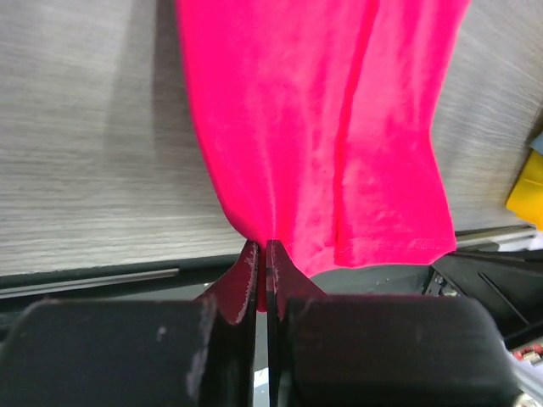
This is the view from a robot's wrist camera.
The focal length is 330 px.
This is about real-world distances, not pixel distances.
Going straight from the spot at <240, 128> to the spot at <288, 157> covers 4 cm.
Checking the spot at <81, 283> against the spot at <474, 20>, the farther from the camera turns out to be the spot at <474, 20>.
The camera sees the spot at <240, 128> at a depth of 18 cm.
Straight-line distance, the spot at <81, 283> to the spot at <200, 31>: 14 cm.
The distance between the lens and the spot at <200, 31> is 16 cm.
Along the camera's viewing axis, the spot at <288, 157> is 21 cm out.
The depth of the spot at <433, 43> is 24 cm.
